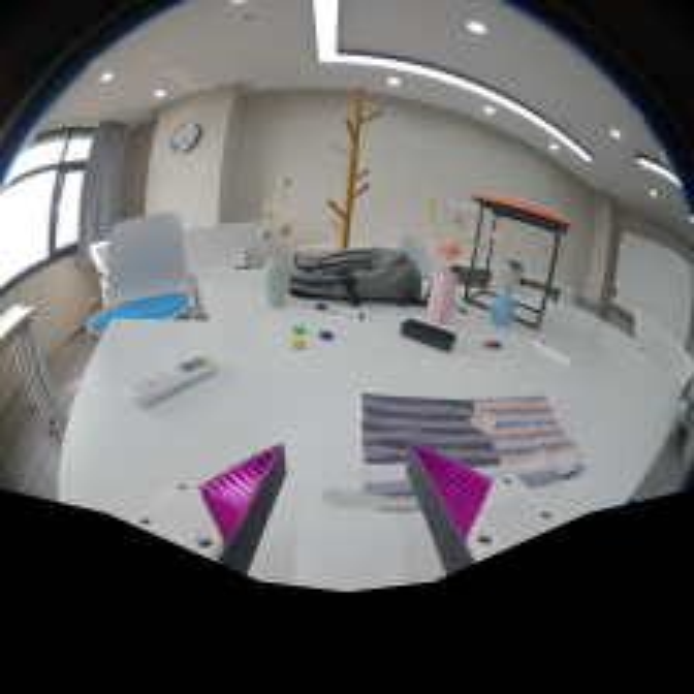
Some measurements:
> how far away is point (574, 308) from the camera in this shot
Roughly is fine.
154 cm
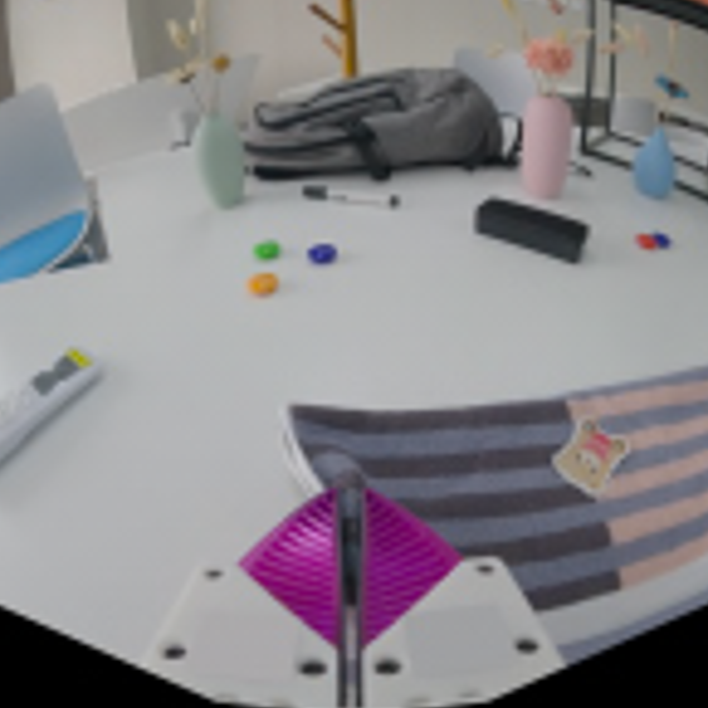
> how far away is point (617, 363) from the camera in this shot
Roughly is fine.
29 cm
